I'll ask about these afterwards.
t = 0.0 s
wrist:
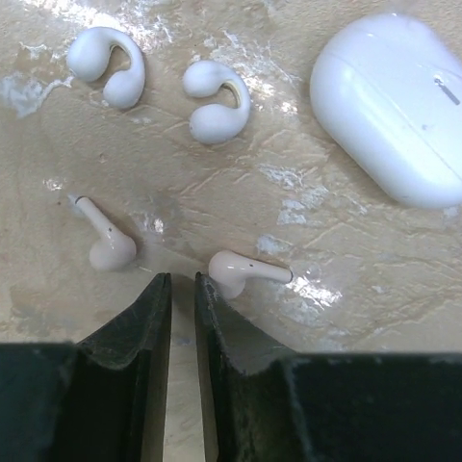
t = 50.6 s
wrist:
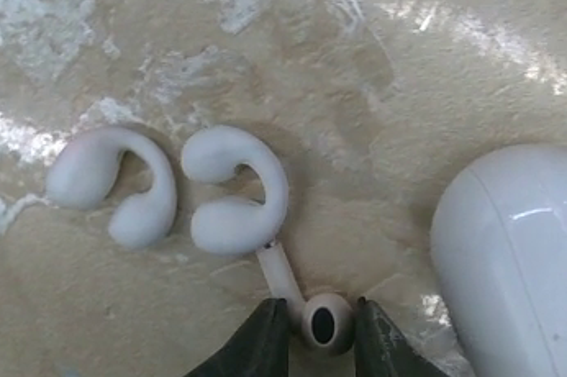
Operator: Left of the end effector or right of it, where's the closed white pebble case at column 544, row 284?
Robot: right
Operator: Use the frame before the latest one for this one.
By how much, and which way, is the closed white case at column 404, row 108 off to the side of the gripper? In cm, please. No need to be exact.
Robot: 7 right
